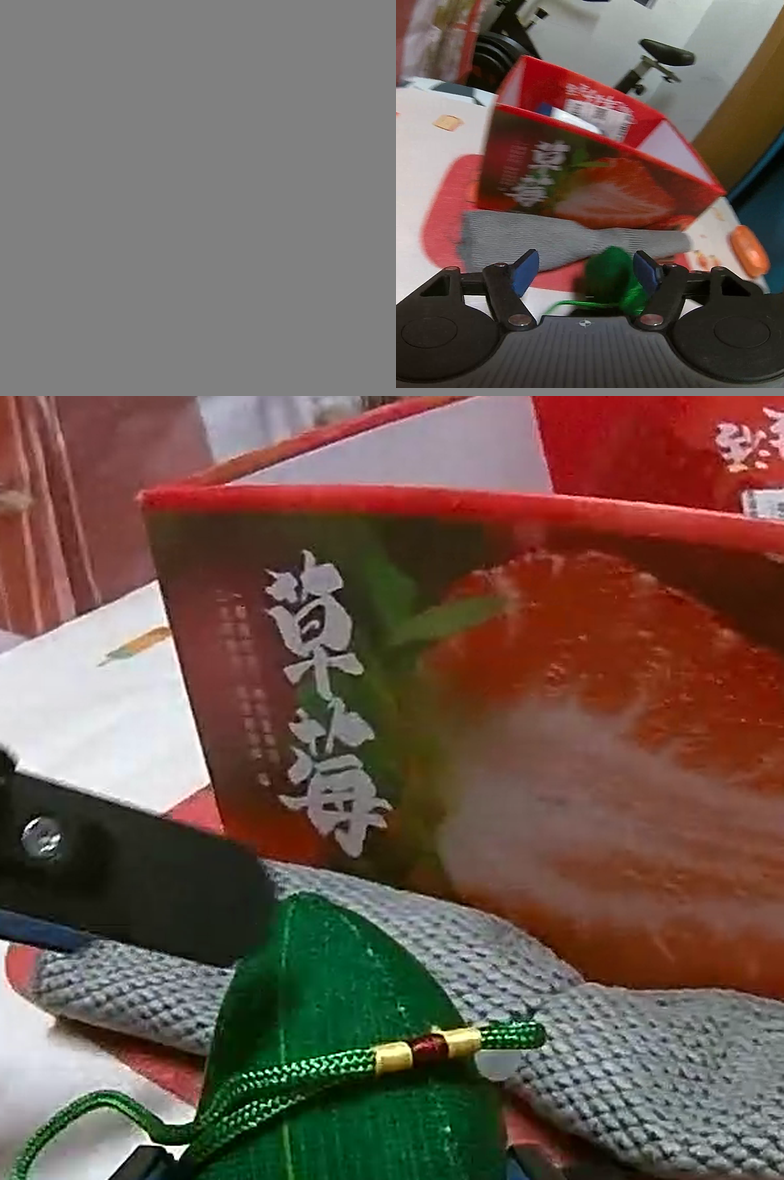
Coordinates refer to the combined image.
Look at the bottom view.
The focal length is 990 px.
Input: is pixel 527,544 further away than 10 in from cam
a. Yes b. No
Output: b. No
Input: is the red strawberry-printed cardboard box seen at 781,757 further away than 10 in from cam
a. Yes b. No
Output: b. No
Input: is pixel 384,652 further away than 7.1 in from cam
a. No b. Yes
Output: b. Yes
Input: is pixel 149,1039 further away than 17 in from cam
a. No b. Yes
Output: a. No
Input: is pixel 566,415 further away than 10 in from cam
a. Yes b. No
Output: a. Yes
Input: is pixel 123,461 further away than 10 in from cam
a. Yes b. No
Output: a. Yes
